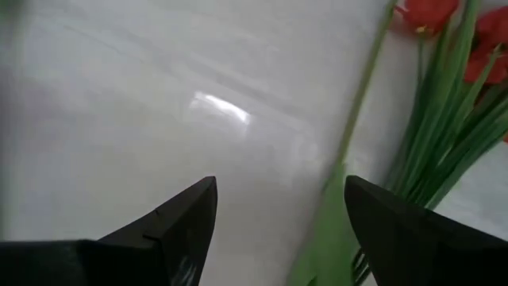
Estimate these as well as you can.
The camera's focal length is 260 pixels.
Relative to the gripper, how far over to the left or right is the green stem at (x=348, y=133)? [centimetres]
right 4 cm

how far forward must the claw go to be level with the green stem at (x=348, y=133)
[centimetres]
4 cm

